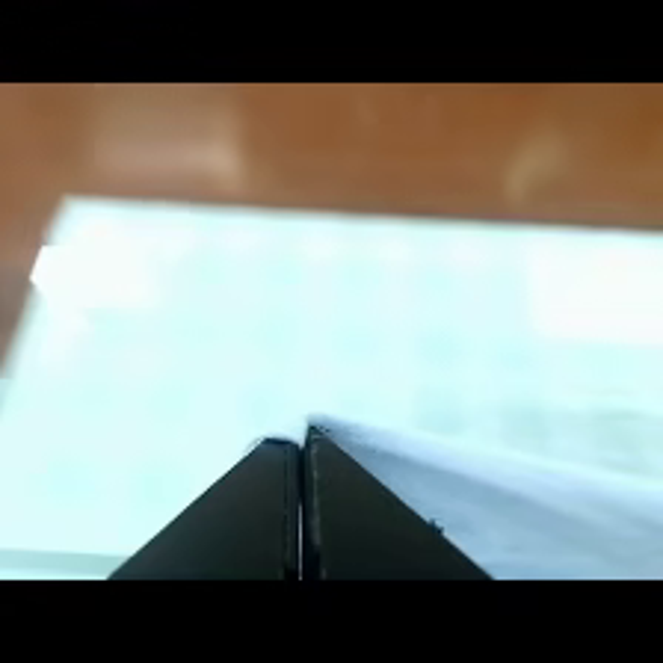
the camera and the spot at x=116, y=288 more than 13 inches apart? True or false? -> true
How far does the camera sit from the spot at x=66, y=187? -> 29.4 inches
Let me know the depth of the spot at x=22, y=510. -> 22.3 inches
What's the z-distance of the spot at x=45, y=247 from the camera? -> 28.1 inches
Which is the more faraway one, the spot at x=146, y=451 or the spot at x=247, y=167? -> the spot at x=247, y=167
